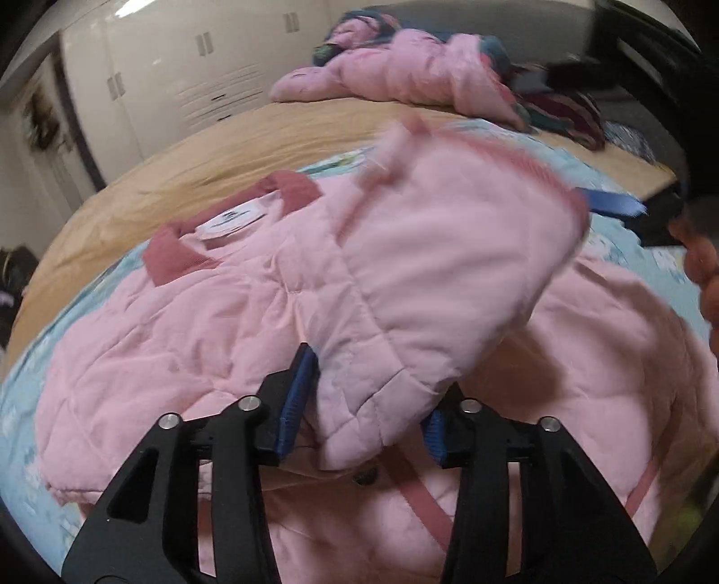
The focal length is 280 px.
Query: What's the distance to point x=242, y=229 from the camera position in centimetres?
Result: 28.8 cm
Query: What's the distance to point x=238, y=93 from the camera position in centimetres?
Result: 178.3 cm
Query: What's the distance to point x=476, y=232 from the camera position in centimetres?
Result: 8.6 cm
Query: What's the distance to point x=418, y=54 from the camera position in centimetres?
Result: 60.6 cm
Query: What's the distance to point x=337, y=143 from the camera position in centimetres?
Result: 51.4 cm
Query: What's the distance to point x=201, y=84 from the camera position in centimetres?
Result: 152.9 cm
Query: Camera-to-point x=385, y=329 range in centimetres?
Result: 9.3 cm
